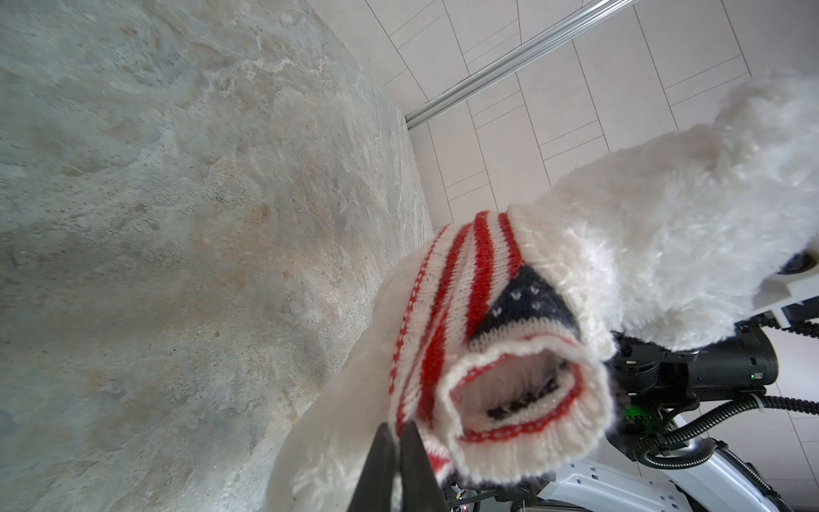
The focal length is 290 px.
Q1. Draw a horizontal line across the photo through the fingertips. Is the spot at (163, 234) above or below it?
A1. above

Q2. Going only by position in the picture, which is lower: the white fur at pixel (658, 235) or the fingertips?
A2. the fingertips

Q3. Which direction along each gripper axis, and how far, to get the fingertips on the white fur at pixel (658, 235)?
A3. 4 in right; 2 in up; 2 in forward

